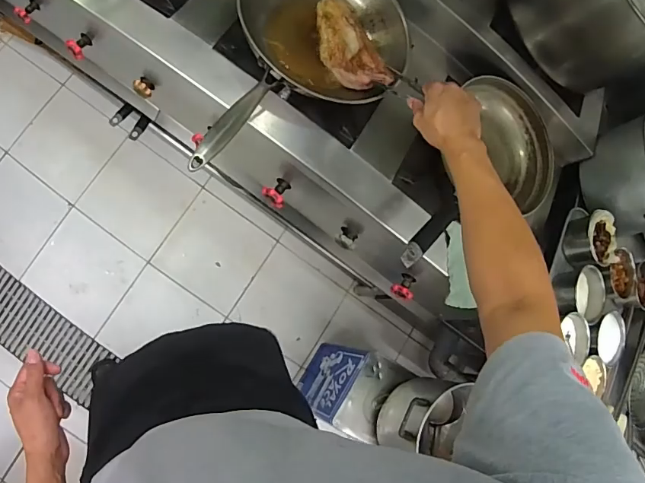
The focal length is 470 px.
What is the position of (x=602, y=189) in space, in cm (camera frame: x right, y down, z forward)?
(65.4, -10.6, 94.1)

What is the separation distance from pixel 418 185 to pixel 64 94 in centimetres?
118.9

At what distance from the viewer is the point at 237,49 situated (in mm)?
768

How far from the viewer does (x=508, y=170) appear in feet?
3.072

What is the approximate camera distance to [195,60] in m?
0.770

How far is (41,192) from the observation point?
50.53 inches

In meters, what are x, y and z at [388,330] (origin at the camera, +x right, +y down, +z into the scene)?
(0.246, 0.327, 1.692)

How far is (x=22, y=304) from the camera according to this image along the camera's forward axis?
1242 millimetres

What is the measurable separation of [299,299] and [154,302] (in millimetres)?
473

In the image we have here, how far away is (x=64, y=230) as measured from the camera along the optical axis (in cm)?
130.4

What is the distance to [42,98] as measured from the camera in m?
1.297

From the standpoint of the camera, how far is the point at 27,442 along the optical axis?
0.406 m

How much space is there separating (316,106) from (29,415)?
66.5cm

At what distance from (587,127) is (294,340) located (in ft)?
3.555

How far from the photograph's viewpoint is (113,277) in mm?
1360

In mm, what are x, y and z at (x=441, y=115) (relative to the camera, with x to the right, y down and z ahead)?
(159, -162, 586)

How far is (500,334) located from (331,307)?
3.945 feet
